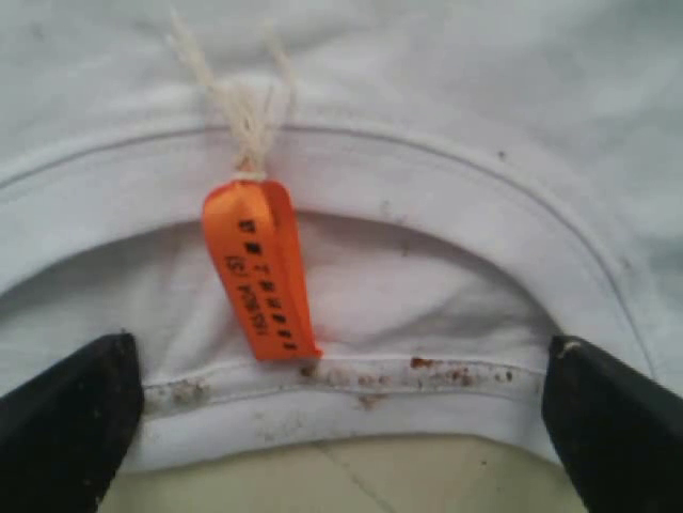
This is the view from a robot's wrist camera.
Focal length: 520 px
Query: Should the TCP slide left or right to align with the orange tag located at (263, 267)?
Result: Left
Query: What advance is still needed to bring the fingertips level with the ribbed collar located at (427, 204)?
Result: 1.3 centimetres
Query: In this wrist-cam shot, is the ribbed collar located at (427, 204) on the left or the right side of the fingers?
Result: Right
